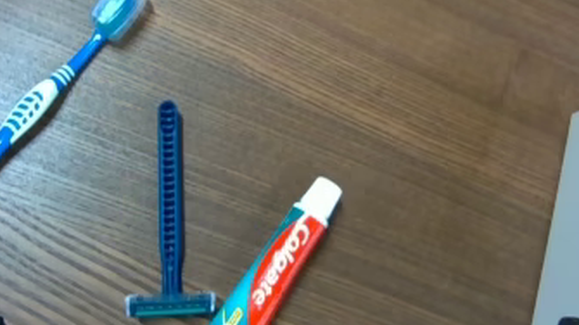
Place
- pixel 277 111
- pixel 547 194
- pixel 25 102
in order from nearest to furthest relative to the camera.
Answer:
pixel 25 102
pixel 277 111
pixel 547 194

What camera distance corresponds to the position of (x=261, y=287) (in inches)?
11.28

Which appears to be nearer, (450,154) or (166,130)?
(166,130)

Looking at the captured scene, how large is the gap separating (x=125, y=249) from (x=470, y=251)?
19.6 cm

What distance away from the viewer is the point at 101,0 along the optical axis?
0.989 ft

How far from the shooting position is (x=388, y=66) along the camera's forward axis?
13.67 inches

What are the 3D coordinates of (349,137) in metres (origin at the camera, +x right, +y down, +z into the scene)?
(0.035, -0.015, 0.332)

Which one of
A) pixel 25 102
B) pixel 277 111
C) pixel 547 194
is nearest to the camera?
pixel 25 102

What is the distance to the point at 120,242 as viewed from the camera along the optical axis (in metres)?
0.295

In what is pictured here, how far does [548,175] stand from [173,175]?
0.752 feet

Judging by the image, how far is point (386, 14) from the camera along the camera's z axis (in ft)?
1.164

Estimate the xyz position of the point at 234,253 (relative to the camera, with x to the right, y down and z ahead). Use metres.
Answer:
(-0.030, 0.049, 0.305)

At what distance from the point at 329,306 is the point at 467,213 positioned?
10.1 centimetres

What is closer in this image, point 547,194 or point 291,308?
point 291,308

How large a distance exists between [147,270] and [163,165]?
0.184 ft

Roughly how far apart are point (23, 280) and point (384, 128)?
0.215 metres

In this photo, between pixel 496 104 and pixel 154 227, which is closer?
pixel 154 227

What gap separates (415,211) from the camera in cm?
33.0

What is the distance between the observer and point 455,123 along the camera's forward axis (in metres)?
0.347

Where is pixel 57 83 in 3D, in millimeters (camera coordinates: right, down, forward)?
(-125, -42, 298)

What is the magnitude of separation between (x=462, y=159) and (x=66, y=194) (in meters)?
0.229

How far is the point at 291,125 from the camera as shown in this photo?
0.327 m

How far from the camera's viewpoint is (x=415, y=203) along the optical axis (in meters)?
0.331
